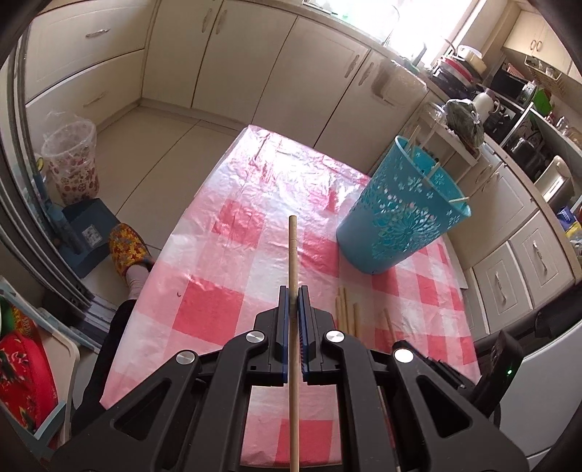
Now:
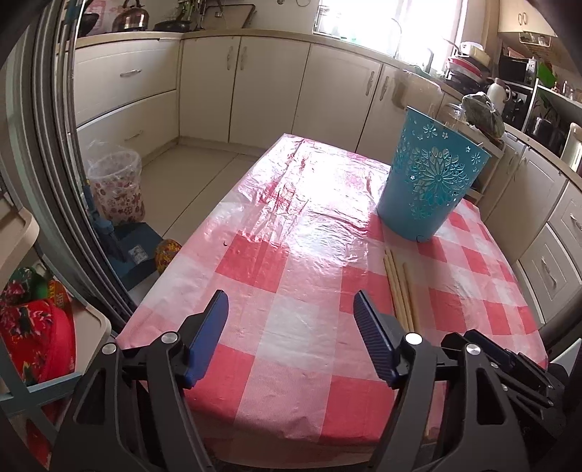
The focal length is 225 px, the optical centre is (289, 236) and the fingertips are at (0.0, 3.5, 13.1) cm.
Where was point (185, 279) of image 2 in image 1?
[146, 340]
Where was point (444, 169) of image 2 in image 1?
[417, 224]
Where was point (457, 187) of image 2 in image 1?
[425, 239]
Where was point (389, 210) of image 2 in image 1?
[350, 243]
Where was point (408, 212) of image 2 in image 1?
[369, 252]
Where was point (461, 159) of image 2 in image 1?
[439, 219]
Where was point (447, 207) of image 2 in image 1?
[410, 252]
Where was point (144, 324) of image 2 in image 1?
[120, 386]
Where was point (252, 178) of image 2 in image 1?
[207, 196]
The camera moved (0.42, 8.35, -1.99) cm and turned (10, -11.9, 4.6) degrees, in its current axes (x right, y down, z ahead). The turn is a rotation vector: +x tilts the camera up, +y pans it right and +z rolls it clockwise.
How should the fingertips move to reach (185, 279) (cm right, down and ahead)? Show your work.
Match in image 1: (146, 340)
Lens distortion: too large to triangulate
Depth ≈ 16.5 cm
Right of the camera ≈ -8.4 cm
Down from the camera ≈ 3.5 cm
From the fingertips = (right, down, depth) - fingertips = (-8.4, 3.5, 16.5) - (0.0, 3.5, 13.1) = (-8.4, 0.0, 3.4) cm
Between the fingers? no
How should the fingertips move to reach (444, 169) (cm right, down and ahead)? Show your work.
Match in image 1: (417, 224)
Lens distortion: too large to triangulate
Depth ≈ 19.7 cm
Right of the camera ≈ 17.2 cm
Down from the camera ≈ -7.4 cm
From the fingertips = (right, down, depth) - fingertips = (17.2, -7.4, 19.7) - (0.0, 3.5, 13.1) = (17.2, -10.9, 6.6) cm
Between the fingers? no
